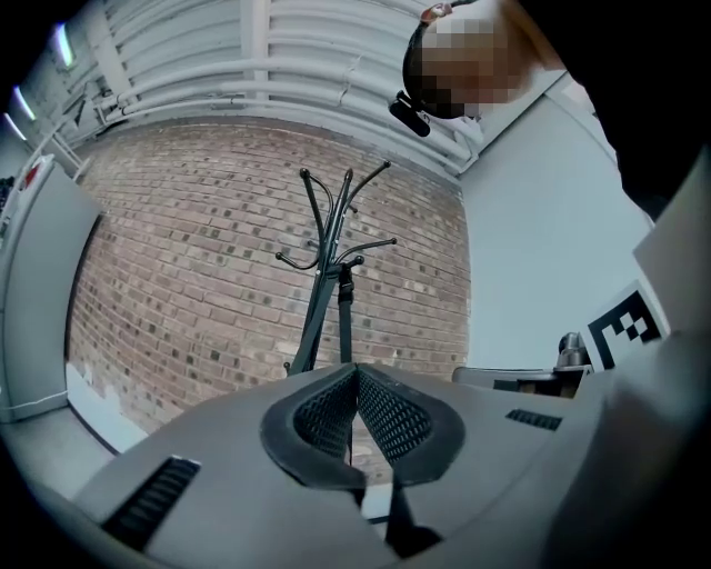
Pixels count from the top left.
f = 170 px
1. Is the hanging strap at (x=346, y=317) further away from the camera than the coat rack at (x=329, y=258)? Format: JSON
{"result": false}
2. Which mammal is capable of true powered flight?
The bat is the only mammal capable of true powered flight.
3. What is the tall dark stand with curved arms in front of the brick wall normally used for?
Hanging coats and hats
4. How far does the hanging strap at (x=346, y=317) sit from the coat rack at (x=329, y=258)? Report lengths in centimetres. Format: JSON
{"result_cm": 16.3}
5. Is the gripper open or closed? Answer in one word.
Closed
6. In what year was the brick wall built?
I can't tell from the photo when the wall was built.
